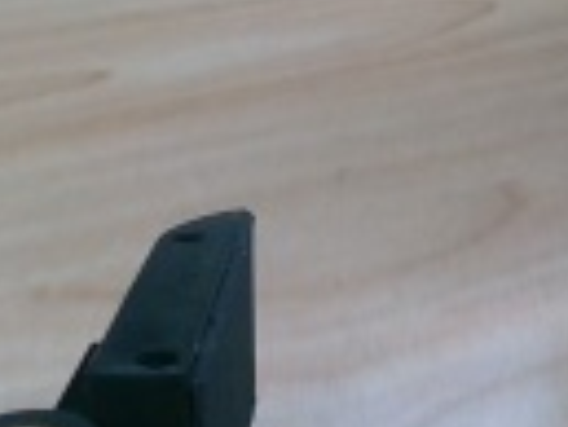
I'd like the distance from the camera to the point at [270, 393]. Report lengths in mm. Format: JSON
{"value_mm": 165}
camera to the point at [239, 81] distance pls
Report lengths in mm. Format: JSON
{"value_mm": 219}
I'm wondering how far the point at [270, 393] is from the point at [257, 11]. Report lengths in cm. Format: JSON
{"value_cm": 11}
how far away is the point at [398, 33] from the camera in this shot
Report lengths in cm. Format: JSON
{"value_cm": 23}
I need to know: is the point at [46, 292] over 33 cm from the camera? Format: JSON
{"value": false}
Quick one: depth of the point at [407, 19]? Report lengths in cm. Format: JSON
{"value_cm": 24}
